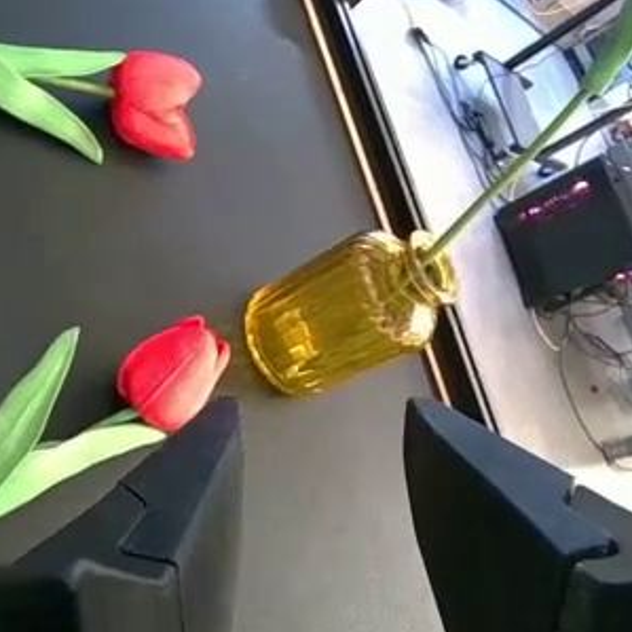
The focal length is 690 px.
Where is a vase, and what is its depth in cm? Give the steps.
Position in the image: (341, 318)
Opposite edges: (248, 348), (450, 268)
Apparent size = √((450 − 248)² + (348 − 268)²) = 217 px
True size ≈ 10.3 cm
Distance from the camera = focal length × true size ÷ apparent size = 690 × 10.3 ÷ 217 = 32.8 cm
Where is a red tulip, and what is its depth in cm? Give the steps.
Position in the image: (172, 368)
Opposite edges: (137, 409), (212, 334)
Apparent size = √((212 − 137)² + (409 − 334)²) = 106 px
True size ≈ 4.0 cm
Distance from the camera = focal length × true size ÷ apparent size = 690 × 4.0 ÷ 106 = 26.0 cm
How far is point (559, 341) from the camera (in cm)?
288.4
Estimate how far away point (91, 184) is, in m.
0.309
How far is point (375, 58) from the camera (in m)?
2.687
